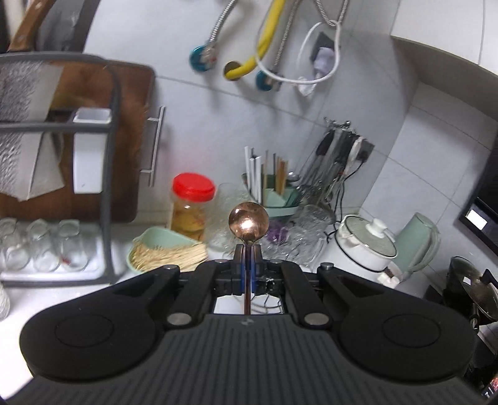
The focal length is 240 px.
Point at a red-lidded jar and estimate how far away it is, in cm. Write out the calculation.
Location: (191, 206)
Edge pixels: (181, 234), (197, 173)
Size in pixels = √((197 - 181)² + (234 - 173)²) = 63 px
Physical size ≈ 13.3 cm
Depth = focal length × physical size / size in pixels = 240 × 13.3 / 63 = 50.7 cm
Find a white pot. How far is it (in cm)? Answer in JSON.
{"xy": [364, 246], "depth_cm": 46.9}
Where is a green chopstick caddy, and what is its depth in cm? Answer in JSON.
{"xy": [277, 199], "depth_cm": 59.4}
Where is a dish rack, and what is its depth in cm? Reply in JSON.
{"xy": [109, 156], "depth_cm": 26.4}
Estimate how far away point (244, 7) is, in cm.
36.6
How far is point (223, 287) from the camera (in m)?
0.098
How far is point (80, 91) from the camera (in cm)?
29.0
